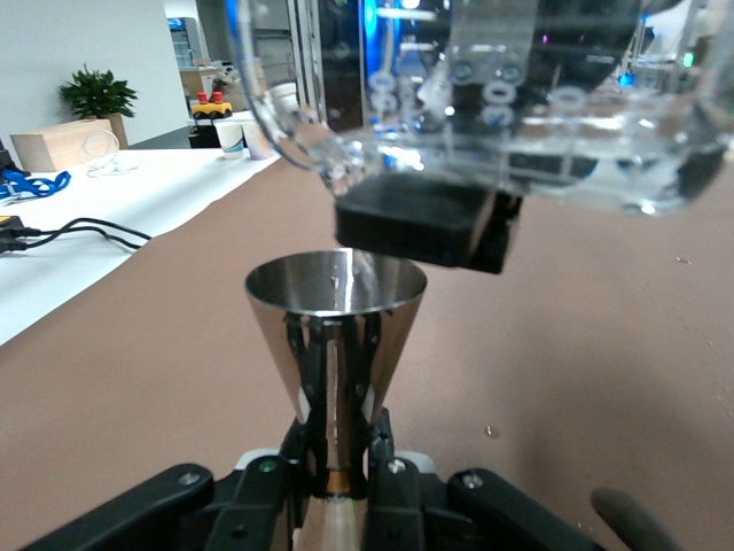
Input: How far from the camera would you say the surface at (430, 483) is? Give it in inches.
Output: I'd estimate 4.8 in.
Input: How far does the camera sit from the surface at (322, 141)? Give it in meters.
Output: Estimated at 0.115 m.
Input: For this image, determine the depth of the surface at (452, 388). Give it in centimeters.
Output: Approximately 33.4 cm.
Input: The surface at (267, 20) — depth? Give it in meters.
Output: The depth is 0.103 m.
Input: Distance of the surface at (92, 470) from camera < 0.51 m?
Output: Yes.
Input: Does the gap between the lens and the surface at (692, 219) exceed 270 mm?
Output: Yes.
